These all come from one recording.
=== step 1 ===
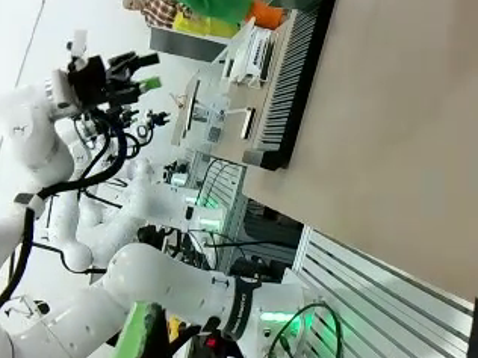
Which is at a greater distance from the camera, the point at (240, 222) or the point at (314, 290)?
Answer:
point at (240, 222)
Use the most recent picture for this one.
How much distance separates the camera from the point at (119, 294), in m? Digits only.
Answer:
0.994
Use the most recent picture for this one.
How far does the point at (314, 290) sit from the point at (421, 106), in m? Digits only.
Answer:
0.608
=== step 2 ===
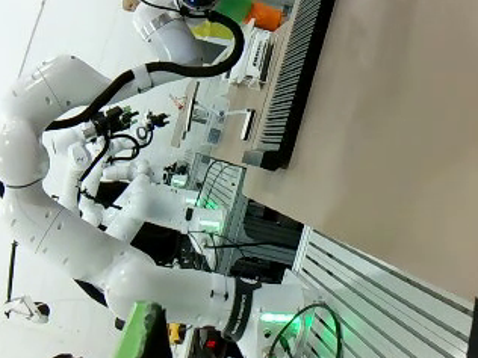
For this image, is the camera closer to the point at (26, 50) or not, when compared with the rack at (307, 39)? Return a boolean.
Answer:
false
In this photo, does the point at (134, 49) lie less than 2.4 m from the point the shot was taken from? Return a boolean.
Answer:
false
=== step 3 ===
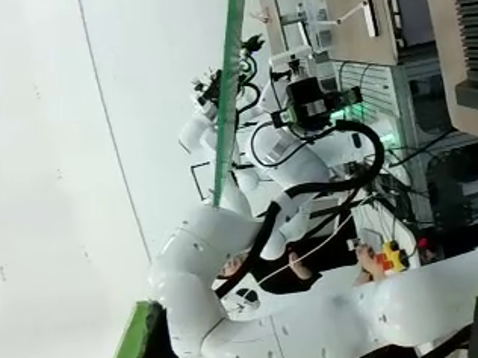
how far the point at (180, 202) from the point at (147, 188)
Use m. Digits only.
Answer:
0.365
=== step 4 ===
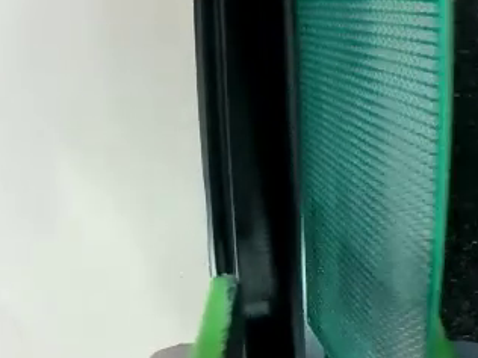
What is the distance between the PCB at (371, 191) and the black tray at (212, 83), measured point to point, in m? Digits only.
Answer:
0.061
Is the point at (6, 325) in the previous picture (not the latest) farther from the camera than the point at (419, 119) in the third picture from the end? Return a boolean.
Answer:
true
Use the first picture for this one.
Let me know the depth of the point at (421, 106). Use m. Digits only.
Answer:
0.528
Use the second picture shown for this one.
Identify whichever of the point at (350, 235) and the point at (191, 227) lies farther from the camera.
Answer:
point at (191, 227)
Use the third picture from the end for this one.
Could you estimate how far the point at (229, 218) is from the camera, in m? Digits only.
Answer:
2.188
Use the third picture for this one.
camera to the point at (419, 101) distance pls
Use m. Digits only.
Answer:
1.911
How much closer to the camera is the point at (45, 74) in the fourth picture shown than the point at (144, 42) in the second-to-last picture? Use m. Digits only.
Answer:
4.623
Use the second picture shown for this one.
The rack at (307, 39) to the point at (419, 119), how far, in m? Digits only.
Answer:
0.484
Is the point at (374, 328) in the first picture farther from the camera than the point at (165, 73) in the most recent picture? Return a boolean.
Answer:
true
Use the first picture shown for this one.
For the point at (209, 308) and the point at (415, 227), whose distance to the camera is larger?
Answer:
point at (209, 308)
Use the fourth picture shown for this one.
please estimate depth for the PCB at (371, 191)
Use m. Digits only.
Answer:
0.126
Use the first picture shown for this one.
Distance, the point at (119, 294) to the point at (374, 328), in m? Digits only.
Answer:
0.476
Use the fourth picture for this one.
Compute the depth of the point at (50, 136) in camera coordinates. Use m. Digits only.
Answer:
0.304
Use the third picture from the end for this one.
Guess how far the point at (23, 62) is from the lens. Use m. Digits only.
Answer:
5.027
